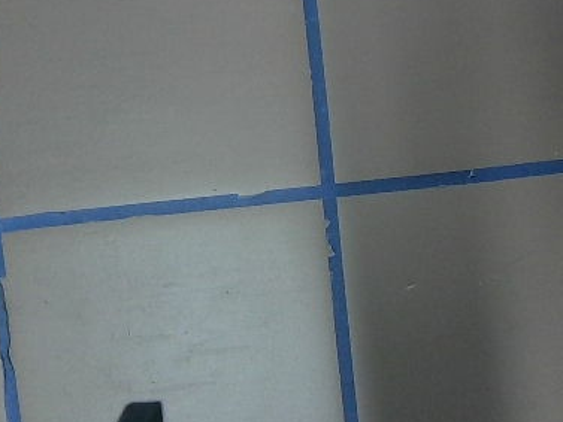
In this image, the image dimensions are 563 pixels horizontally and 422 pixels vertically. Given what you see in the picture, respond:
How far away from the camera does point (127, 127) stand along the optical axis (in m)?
0.495

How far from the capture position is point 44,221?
1.653 feet

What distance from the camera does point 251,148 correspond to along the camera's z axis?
491 mm

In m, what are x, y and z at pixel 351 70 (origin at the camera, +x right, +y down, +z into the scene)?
(0.050, -0.099, 0.483)

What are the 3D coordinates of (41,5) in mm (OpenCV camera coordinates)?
(-169, -146, 490)

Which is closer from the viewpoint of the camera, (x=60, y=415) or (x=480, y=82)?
(x=480, y=82)

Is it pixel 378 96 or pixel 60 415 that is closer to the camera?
pixel 378 96

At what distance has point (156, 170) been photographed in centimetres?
49.6

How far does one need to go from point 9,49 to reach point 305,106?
8.38 inches

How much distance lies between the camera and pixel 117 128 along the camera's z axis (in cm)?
49.5

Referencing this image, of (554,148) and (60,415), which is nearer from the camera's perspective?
(554,148)

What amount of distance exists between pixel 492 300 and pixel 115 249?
27.1 cm

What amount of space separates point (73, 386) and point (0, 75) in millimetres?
229

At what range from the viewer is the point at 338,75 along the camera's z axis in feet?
1.586

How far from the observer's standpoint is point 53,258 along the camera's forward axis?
1.659 feet

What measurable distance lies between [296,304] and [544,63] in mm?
246

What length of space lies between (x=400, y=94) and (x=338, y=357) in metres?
0.193

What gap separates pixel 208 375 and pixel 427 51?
10.98 inches

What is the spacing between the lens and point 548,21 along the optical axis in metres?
0.472

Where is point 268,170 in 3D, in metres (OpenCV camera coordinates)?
(-0.009, -0.029, 0.492)

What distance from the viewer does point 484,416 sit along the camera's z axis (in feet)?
1.639
